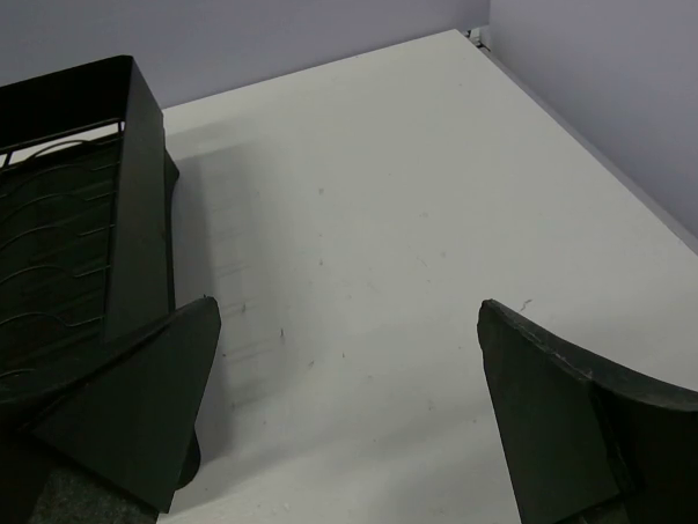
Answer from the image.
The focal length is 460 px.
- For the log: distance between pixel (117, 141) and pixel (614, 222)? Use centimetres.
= 39.8
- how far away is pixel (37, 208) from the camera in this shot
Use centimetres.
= 36.2
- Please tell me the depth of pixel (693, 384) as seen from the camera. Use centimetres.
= 23.2
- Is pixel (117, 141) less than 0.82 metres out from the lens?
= yes
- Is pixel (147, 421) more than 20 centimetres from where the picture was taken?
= no
